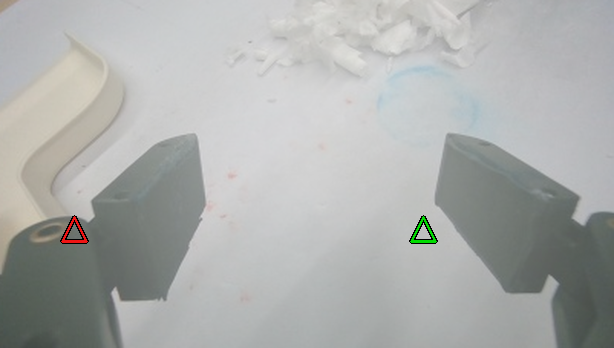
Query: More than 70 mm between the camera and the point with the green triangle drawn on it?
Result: yep
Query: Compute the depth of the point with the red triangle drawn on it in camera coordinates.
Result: It's 70 mm away.
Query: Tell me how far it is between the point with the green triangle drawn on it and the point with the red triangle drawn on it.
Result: Best guess: 113 mm.
